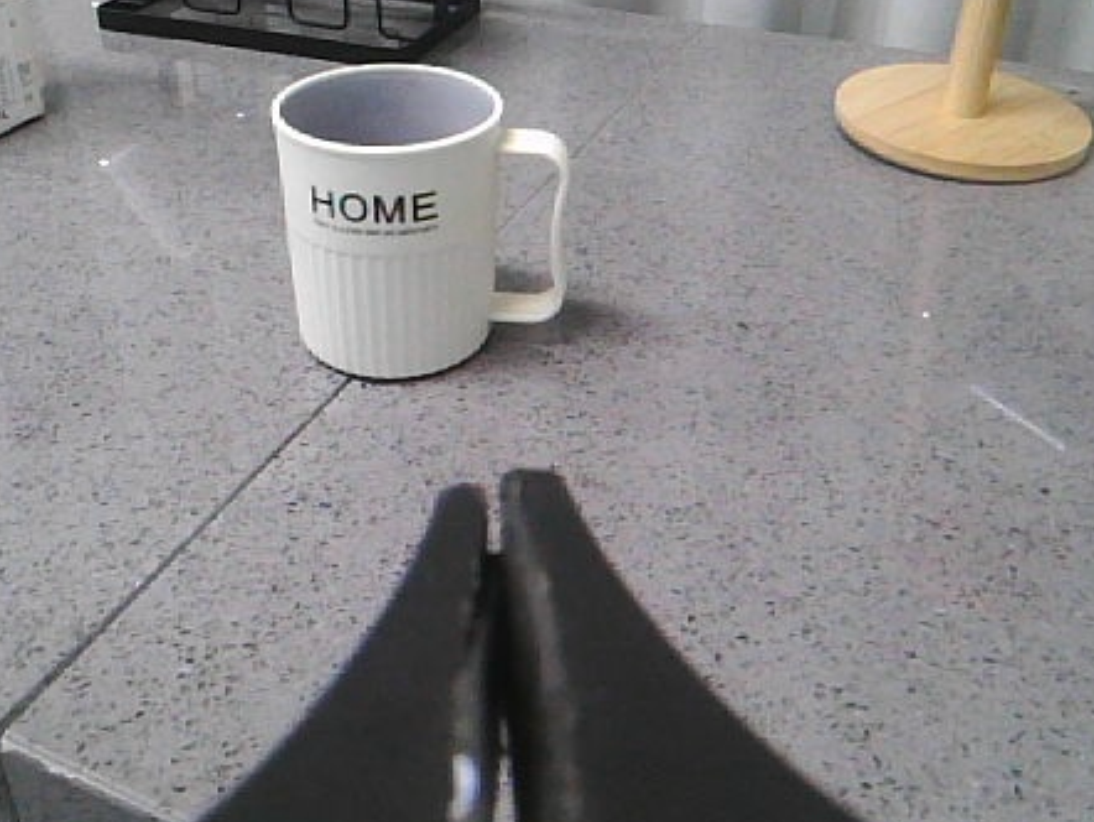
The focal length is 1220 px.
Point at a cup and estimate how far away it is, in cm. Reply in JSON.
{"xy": [429, 216], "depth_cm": 41.8}
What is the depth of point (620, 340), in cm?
47.9
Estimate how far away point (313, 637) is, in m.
0.345
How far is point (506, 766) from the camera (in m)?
0.094
